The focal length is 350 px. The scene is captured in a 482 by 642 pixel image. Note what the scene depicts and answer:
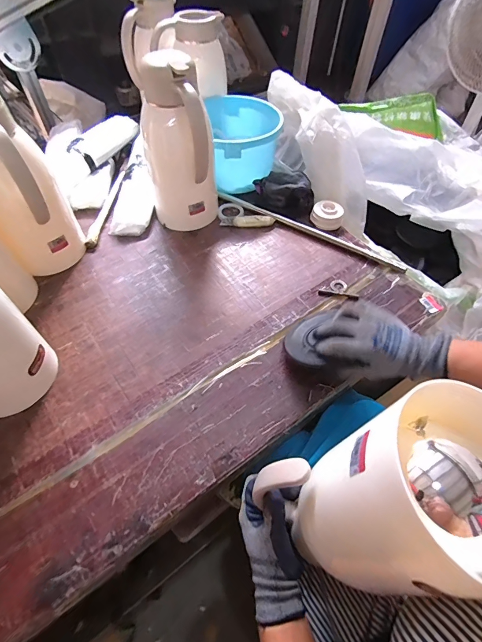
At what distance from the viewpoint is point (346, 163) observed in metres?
0.757

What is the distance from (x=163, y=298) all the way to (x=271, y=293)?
192 mm

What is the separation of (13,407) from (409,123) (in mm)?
1170

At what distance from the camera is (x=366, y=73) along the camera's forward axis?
1944 mm

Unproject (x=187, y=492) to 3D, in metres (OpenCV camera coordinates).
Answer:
(-0.067, 0.213, 0.436)

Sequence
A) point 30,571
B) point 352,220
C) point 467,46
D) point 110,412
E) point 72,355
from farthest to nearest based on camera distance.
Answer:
point 467,46, point 352,220, point 72,355, point 110,412, point 30,571

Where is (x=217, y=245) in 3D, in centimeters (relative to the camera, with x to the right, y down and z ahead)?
(-4.6, -15.1, 69.7)

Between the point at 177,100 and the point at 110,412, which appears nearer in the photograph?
the point at 110,412

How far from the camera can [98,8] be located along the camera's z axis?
65.81 inches

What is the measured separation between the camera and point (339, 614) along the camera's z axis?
15.42 inches

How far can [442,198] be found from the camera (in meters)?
0.748

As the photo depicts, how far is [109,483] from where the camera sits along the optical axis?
43.7 centimetres

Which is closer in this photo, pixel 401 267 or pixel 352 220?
pixel 401 267

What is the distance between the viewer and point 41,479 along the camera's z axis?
0.436 meters

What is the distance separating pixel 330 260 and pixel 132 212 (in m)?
0.413

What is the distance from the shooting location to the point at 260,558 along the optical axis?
1.308 ft

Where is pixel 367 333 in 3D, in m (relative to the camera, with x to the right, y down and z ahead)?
(0.163, 0.016, 0.453)

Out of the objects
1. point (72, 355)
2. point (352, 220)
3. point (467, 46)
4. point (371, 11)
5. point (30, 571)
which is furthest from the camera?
point (371, 11)

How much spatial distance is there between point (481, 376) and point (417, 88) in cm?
254.0

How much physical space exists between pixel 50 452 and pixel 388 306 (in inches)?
22.44

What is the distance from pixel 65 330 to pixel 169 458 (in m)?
0.278

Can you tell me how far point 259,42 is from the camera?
7.095ft

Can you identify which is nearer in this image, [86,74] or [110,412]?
[110,412]
